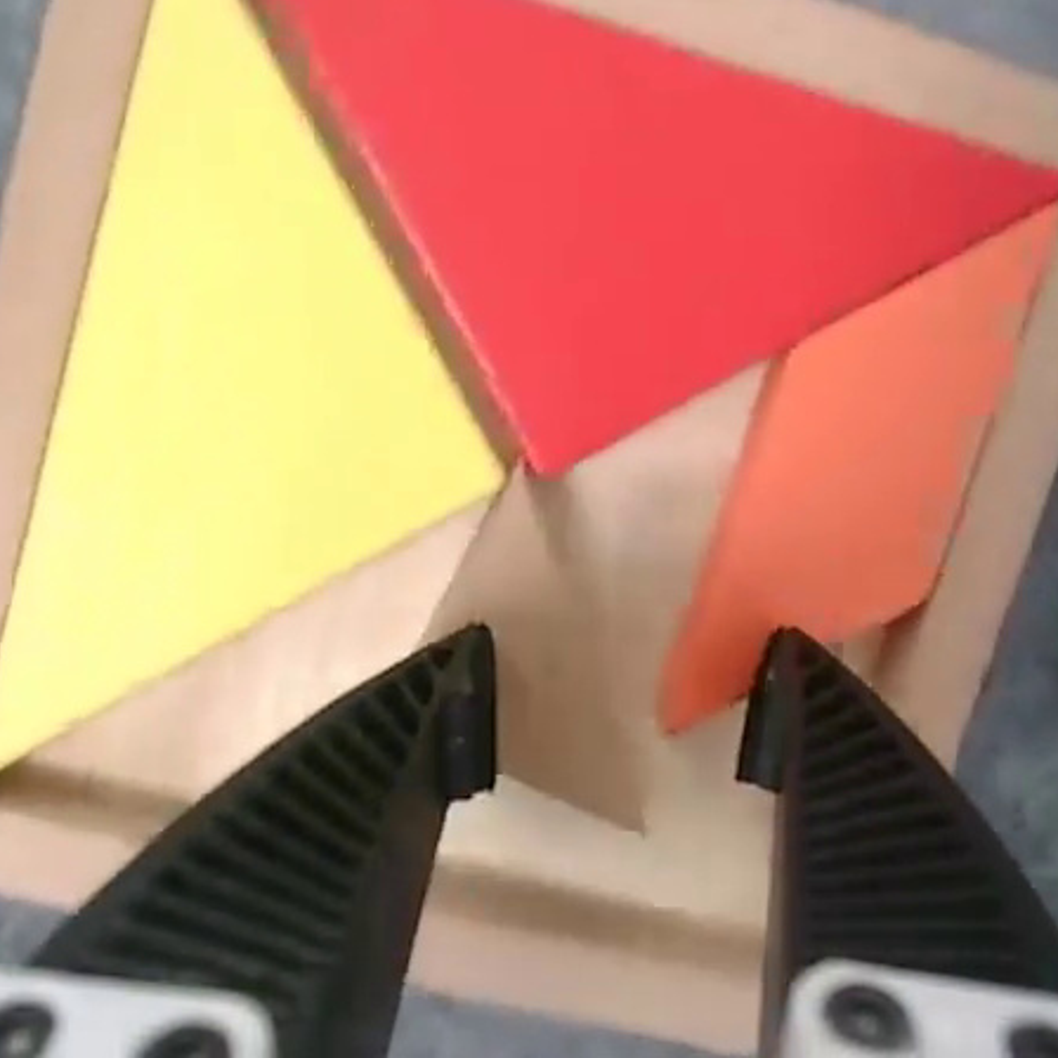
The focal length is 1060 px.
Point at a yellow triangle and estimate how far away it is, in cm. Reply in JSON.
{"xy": [260, 421], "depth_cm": 12.1}
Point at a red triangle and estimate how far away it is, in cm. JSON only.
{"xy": [631, 213], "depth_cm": 12.1}
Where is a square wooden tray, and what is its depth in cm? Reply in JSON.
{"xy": [558, 915], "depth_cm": 13.3}
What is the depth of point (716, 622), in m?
0.128
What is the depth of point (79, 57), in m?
0.115
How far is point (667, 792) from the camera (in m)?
0.136
